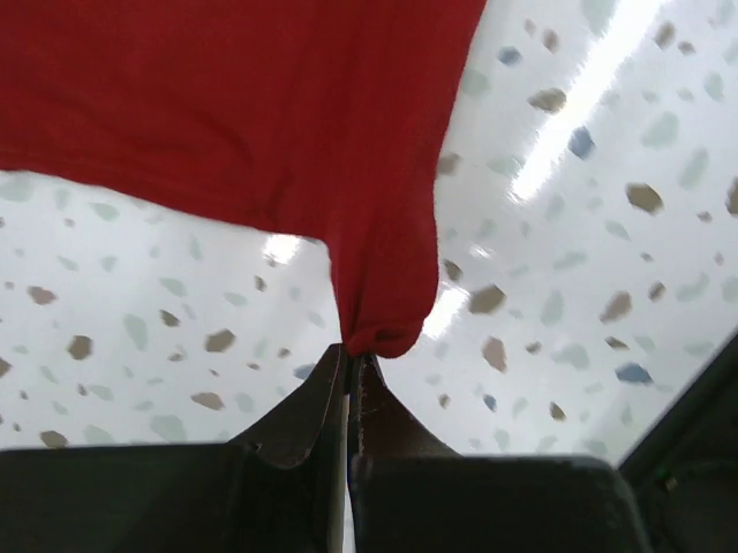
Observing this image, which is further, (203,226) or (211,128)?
(203,226)

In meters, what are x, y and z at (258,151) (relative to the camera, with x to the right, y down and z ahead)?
(-0.060, -0.065, 0.228)

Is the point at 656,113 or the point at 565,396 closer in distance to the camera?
the point at 656,113

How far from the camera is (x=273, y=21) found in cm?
21.4

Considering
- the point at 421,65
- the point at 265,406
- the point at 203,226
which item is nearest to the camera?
the point at 421,65

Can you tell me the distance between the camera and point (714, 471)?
25.3 centimetres

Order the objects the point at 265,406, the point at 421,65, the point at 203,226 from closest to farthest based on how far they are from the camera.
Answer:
the point at 421,65 → the point at 203,226 → the point at 265,406

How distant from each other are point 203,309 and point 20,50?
159 millimetres

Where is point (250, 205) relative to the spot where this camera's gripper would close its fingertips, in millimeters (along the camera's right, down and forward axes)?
(-60, -65, 97)

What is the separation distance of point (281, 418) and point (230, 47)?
7.86 inches

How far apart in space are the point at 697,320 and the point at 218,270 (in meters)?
0.275

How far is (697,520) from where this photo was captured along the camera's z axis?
238mm

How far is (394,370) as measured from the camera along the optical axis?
27.1cm

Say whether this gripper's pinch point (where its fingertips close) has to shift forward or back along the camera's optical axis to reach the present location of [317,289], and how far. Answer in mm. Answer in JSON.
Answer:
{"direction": "forward", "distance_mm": 113}

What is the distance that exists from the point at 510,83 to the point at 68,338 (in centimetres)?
30.0

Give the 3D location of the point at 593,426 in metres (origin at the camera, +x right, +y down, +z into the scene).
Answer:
(0.133, 0.090, 0.273)

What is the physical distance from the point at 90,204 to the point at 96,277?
0.044 m

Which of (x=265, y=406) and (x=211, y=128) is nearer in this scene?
(x=211, y=128)

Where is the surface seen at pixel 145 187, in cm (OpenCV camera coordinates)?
(-12.7, -5.1, 24.7)

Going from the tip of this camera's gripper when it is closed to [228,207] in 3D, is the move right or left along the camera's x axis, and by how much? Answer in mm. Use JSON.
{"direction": "left", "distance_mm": 73}

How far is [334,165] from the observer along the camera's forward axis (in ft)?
0.728

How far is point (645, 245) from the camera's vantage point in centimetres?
24.2

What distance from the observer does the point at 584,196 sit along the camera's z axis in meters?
0.237

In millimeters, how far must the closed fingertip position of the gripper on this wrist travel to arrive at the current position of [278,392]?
150

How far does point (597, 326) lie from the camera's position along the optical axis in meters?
0.256

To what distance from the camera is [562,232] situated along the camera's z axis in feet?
0.797

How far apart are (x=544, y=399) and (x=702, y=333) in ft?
0.312
